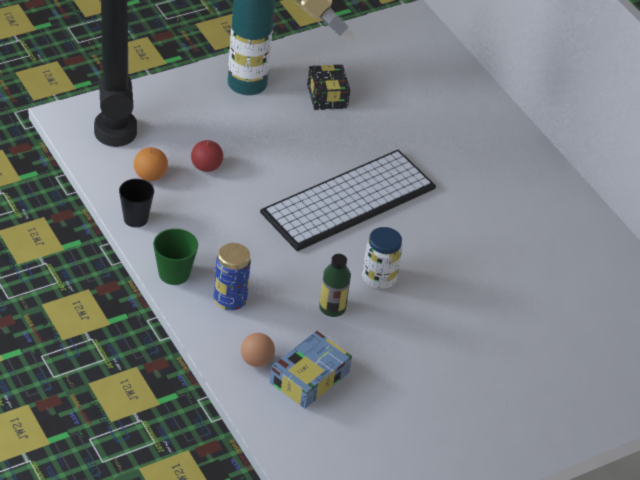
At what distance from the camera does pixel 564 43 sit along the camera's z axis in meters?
3.854

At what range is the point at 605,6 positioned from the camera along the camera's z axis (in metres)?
3.685

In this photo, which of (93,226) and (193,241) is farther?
(93,226)

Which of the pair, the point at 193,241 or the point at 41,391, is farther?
the point at 41,391

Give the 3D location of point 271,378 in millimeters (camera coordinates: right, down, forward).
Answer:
(-90, 258, 3445)

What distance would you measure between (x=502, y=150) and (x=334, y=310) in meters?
0.634

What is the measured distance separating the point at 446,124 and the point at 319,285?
22.73 inches

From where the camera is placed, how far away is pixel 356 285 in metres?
3.656

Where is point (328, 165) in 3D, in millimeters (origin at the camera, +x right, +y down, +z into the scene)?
(18, -157, 3894)

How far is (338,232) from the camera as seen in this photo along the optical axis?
3.751m

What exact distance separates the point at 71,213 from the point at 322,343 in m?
1.732

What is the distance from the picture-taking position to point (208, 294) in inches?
141.80

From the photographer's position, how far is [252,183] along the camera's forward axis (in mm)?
3834

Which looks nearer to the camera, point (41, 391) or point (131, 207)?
point (131, 207)

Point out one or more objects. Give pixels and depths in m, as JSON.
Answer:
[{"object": "bottle", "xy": [335, 287], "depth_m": 3.531}, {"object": "jar", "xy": [382, 257], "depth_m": 3.585}]

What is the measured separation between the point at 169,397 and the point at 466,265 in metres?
1.170

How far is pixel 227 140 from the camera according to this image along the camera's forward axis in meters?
3.920

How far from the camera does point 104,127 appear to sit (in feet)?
12.669
